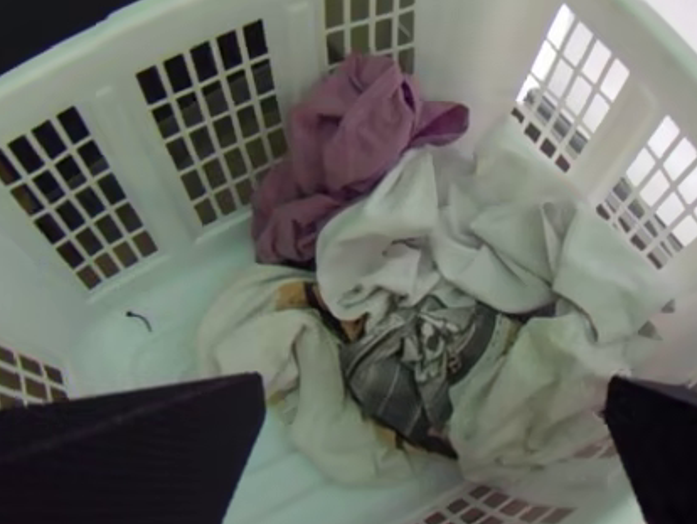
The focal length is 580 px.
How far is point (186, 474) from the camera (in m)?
0.08
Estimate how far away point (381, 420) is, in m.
0.43
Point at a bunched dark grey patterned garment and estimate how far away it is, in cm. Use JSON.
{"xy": [404, 371], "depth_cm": 41.1}
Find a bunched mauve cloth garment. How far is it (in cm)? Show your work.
Location: (354, 133)
Opposite edges: (294, 106), (369, 192)
Size in the image = √((369 − 294)² + (192 − 106)²) = 114 px
Real size ≈ 9.1 cm
Depth = focal length × real size / size in the image = 580 × 9.1 / 114 = 46.3 cm
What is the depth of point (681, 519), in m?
0.08
